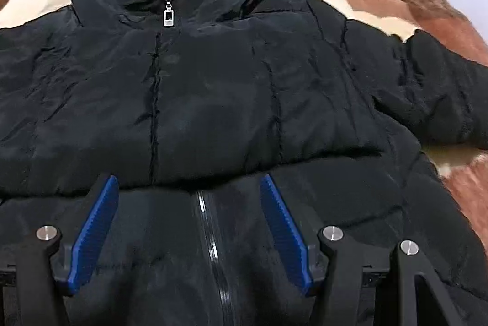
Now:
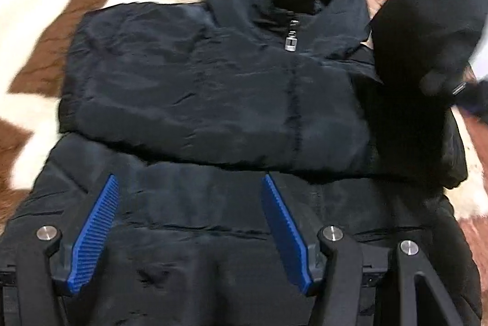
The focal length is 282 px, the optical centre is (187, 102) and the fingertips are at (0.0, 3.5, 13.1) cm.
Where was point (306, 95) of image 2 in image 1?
[168, 80]
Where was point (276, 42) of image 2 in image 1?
[151, 21]
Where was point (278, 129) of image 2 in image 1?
[122, 136]
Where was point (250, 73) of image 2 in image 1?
[95, 75]
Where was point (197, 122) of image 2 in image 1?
[29, 151]
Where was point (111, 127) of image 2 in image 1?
out of view
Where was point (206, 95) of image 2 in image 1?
[43, 117]
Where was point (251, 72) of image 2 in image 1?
[97, 72]
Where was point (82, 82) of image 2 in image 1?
out of view
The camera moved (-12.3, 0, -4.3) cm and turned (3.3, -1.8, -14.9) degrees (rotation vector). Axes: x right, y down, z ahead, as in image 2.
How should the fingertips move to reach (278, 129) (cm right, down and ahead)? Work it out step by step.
Match in image 1: (122, 136)
Lens distortion: small
Corrected for the turn = (122, 136) rotated by (-3.3, 1.8, 14.9) degrees = (122, 135)
Disparity in x = 122 - 278 = -156 px
Pixels from centre = 122 - 187 = -65 px
Depth = (focal length * move right - pixels from centre * move ahead) / disparity = (282 * (-12.3) - (-65) * (-4.3)) / (-156) = (-3468.6 - 279.5) / (-156) = -3748.1 / (-156) = 24.0 cm
Right of the camera ~ 8.0 cm
Down from the camera ~ 2.4 cm
From the fingertips = (right, down, depth) - fingertips = (8.0, 2.4, 24.0) - (0.0, 3.5, 13.1) = (8.0, -1.1, 10.9) cm
Between the fingers? no
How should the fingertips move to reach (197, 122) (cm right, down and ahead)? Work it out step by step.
Match in image 1: (29, 151)
Lens distortion: too large to triangulate
Estimated depth ~ 22.7 cm
Right of the camera = (x - centre x) * depth / focal length = (197 - 187) * 22.7 / 282 = 0.8 cm
Down from the camera = (y - centre y) * depth / focal length = (122 - 102) * 22.7 / 282 = 1.6 cm
From the fingertips = (right, down, depth) - fingertips = (0.8, 1.6, 22.7) - (0.0, 3.5, 13.1) = (0.8, -1.9, 9.6) cm
Between the fingers? no
